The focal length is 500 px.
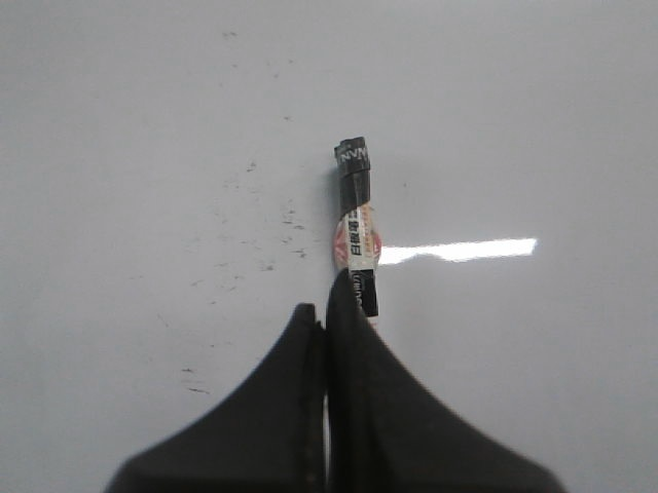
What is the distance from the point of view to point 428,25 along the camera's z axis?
0.34 meters

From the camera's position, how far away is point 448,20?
0.34 m

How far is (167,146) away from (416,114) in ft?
0.55

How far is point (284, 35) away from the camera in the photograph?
341 mm

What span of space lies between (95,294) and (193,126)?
125 millimetres

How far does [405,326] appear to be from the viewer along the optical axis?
1.054 ft

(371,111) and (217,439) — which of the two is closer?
(217,439)

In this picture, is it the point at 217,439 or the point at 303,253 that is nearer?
the point at 217,439

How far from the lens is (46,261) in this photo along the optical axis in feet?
1.07

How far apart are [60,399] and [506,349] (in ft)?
0.92

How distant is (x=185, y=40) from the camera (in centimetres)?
34.1

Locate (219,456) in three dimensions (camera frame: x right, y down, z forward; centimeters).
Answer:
(-1.3, 2.7, 5.9)

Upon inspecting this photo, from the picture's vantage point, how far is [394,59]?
33.9 cm

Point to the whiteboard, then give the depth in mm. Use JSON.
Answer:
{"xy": [124, 123], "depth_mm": 335}

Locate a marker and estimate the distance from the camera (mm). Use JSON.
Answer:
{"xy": [357, 231], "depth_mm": 301}

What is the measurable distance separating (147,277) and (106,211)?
0.05m

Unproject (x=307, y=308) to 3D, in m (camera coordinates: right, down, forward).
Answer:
(-0.006, 0.021, 0.127)

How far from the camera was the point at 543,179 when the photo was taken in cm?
33.0

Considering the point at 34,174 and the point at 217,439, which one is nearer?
the point at 217,439
